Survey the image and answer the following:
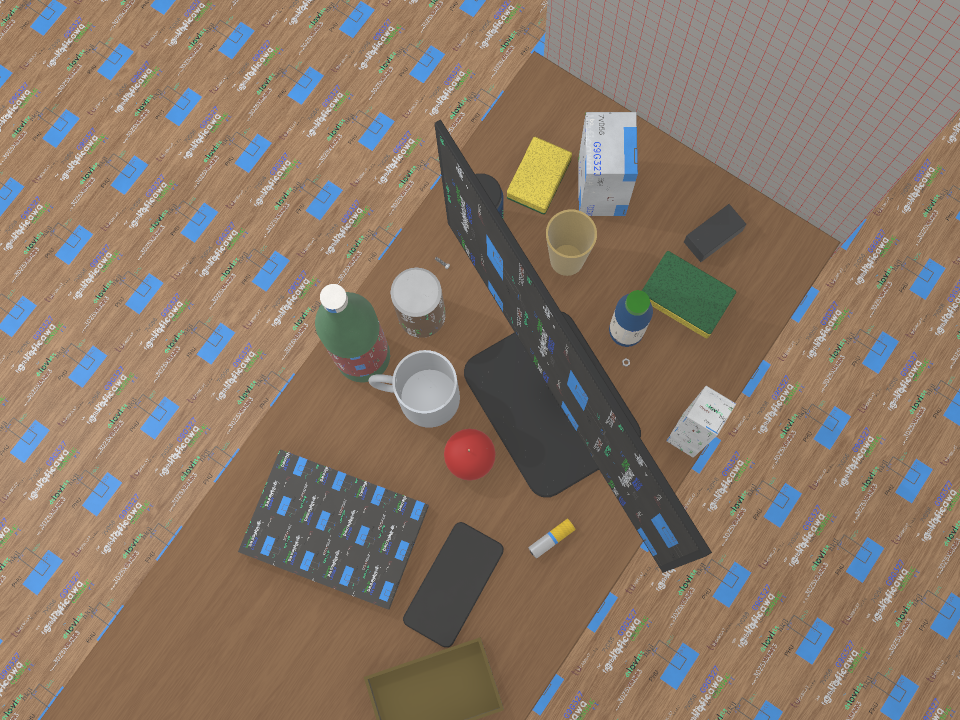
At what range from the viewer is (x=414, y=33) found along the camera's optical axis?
2740 mm

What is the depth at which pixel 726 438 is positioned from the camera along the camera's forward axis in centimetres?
252.6

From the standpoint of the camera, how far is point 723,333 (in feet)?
5.501

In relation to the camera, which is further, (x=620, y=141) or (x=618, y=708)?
(x=618, y=708)

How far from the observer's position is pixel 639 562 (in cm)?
247.4

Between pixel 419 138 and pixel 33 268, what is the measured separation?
0.883m

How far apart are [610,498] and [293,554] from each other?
426 millimetres

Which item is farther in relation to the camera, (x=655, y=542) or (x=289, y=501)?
(x=289, y=501)

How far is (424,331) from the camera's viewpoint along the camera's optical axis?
164.7 cm

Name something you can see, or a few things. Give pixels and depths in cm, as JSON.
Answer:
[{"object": "phone", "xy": [453, 584], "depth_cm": 160.1}, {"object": "bottle", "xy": [351, 334], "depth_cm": 146.5}]

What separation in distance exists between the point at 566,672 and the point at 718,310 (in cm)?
105.0

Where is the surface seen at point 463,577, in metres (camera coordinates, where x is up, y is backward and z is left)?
(-0.286, -1.603, 0.022)

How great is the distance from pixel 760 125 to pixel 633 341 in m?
0.342

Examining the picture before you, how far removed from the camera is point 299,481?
1622 mm

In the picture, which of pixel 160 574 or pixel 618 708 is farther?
pixel 618 708

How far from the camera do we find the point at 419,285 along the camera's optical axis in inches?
61.93

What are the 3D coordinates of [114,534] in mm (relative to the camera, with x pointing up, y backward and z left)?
(-359, -2506, 752)

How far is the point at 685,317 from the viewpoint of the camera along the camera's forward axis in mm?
1652
